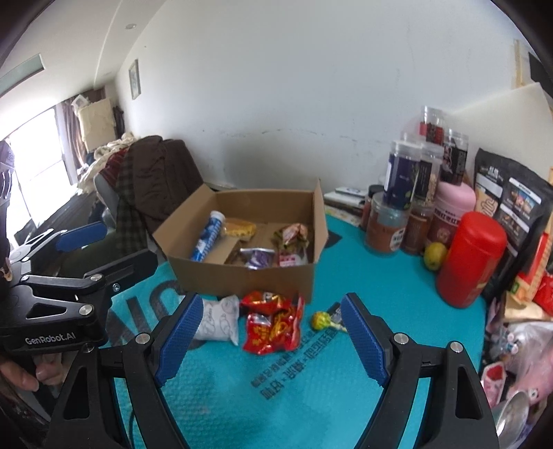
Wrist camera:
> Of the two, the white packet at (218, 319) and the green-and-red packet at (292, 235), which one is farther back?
the green-and-red packet
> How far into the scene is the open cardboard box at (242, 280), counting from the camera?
29.4 centimetres
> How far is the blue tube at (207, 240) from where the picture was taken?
38.2 centimetres
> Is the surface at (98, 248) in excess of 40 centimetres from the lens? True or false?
true
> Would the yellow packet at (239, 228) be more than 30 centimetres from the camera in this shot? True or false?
true
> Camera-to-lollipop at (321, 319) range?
26.7 centimetres
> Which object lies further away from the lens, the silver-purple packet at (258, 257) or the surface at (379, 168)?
the surface at (379, 168)
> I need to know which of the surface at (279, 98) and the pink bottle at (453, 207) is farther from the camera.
the surface at (279, 98)
